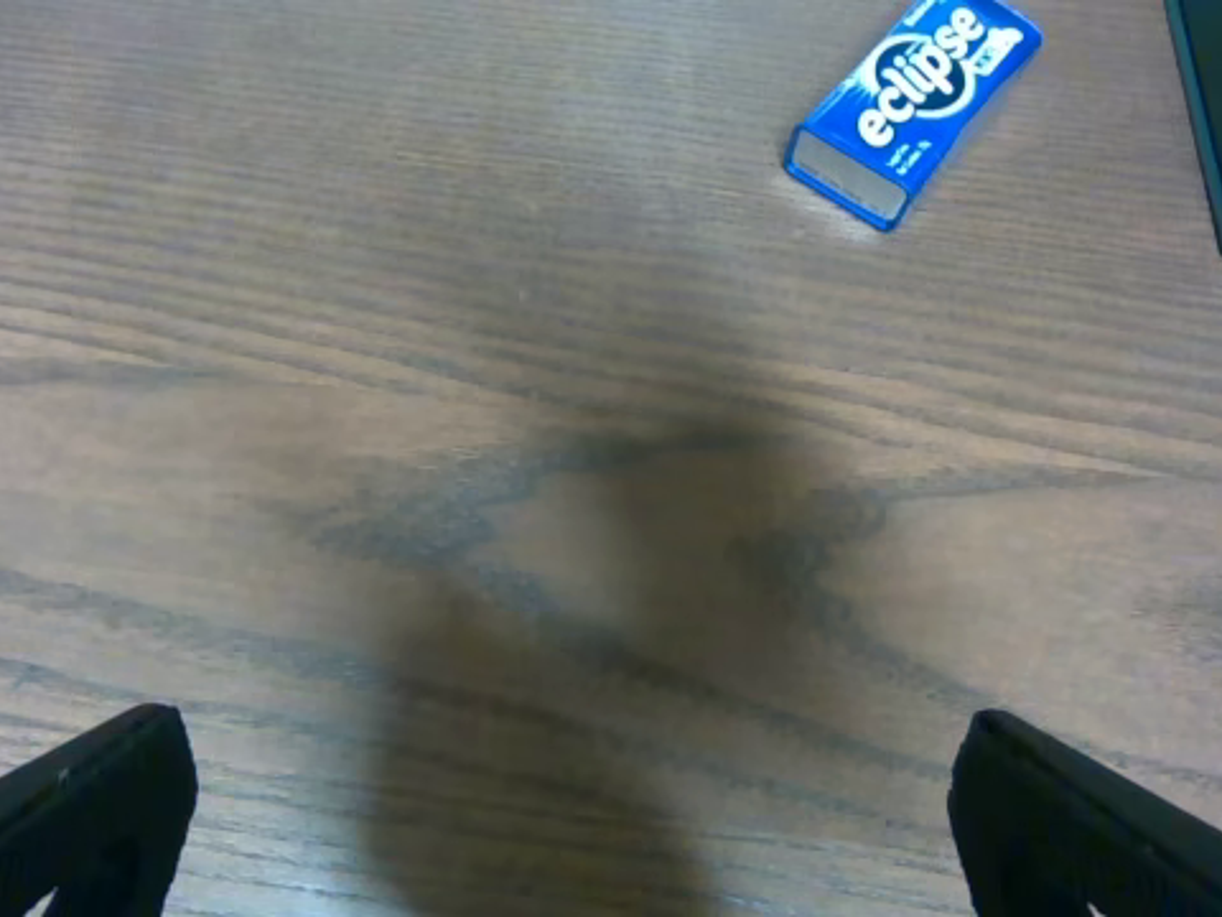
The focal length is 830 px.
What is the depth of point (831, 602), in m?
0.202
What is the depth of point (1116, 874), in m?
0.066
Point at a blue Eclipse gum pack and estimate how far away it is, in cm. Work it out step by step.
Pixel: (869, 149)
Edge pixels: (865, 61), (958, 136)
Size in pixels = √((958 − 865)² + (136 − 61)²) = 119 px
Actual size ≈ 3.4 cm
Distance = focal length × actual size ÷ size in pixels = 830 × 3.4 ÷ 119 = 23.7 cm
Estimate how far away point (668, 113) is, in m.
0.258
